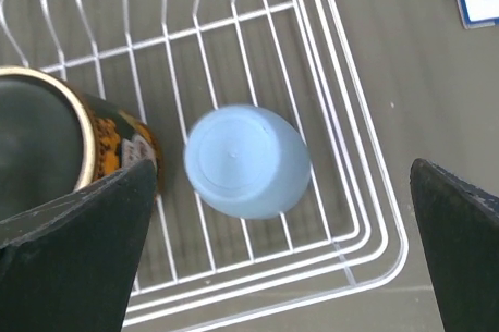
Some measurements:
Prompt: The mug sideways from the fingers: how far, in inches?
Response: left: 5.8 inches

Prompt: Would you say the cup is left or right of the gripper?
Response: left

Prompt: Robot, how far forward along the approach axis is the mug from your fingertips, in inches?
Response: 1.9 inches

